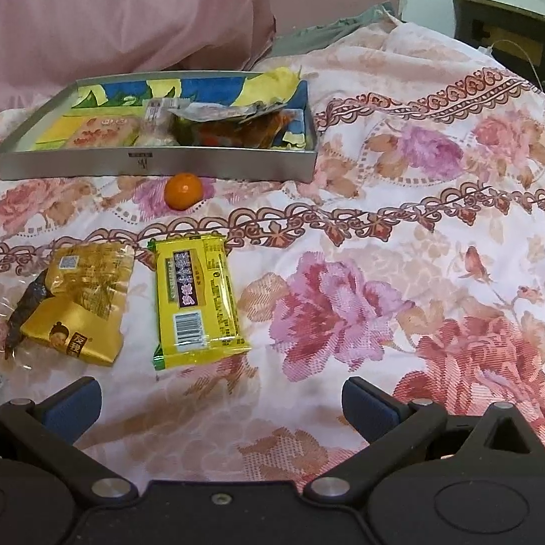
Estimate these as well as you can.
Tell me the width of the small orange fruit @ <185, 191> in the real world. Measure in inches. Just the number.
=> 1.4
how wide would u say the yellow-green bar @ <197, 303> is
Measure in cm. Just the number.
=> 4.9
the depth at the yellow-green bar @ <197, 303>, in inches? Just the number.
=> 9.2
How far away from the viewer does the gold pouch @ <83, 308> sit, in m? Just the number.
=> 0.215
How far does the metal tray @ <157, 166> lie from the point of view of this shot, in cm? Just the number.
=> 34.1
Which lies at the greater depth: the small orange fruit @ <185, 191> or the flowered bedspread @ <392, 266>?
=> small orange fruit
